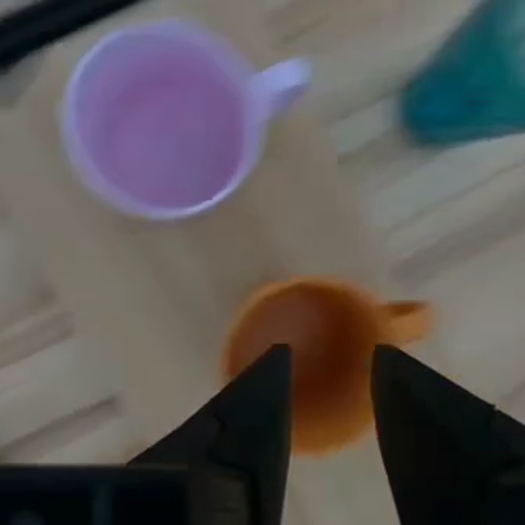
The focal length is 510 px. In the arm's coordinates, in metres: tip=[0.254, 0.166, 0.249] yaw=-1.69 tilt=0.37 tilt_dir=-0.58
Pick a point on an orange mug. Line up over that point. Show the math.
Orange mug: at (310, 313)
Spot straight below the gripper: (264, 318)
Gap right in the picture ≈ 0.026 m
Gap up in the picture ≈ 0.001 m
Picture right, in the arm's axes = (cos(yaw), sin(yaw)) = (cos(-1.69), sin(-1.69)) = (-0.119, -0.993)
Picture up, in the arm's axes = (-sin(yaw), cos(yaw)) = (0.993, -0.119)
Move = gap right × picture right + gap up × picture up = 0.026 × (-0.119, -0.993) + 0.001 × (0.993, -0.119) = (-0.002, -0.026) m
New position = tip + move = (0.254, 0.166) + (-0.002, -0.026) = (0.252, 0.140) m
Length of the move = √((-0.002)² + (-0.026)²) = 0.026 m
Lined up to begin with (within 0.02 m)? 0.026 ≥ 0.02, so no
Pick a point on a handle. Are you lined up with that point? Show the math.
Handle: at (278, 85)
Spot straight below the gripper: (264, 318)
Gap right in the picture ≈ 0.007 m
Gap up in the picture ≈ 0.115 m
Picture right, in the arm's axes = (cos(yaw), sin(yaw)) = (cos(-1.69), sin(-1.69)) = (-0.119, -0.993)
Picture up, in the arm's axes = (-sin(yaw), cos(yaw)) = (0.993, -0.119)
Move = gap right × picture right + gap up × picture up = 0.007 × (-0.119, -0.993) + 0.115 × (0.993, -0.119) = (0.113, -0.021) m
New position = tip + move = (0.254, 0.166) + (0.113, -0.021) = (0.367, 0.145) m
Length of the move = √(0.113² + (-0.021)²) = 0.115 m
Lined up (within 0.02 m)? 0.115 ≥ 0.02, so no
